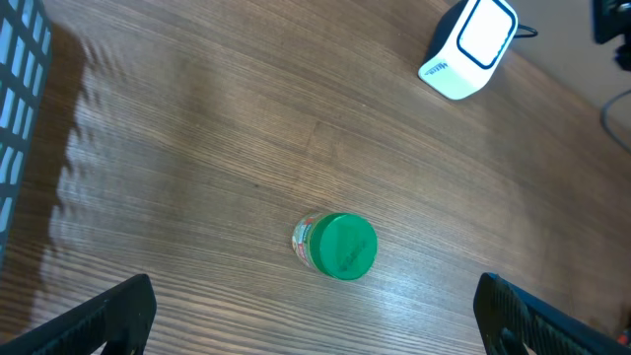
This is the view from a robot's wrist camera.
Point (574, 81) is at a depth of 61.1cm.
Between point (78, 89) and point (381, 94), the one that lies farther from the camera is point (381, 94).
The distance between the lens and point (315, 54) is 41.4cm.
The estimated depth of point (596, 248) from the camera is 61.2cm.
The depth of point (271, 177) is 37.8cm.
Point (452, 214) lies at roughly 47.9cm from the camera.
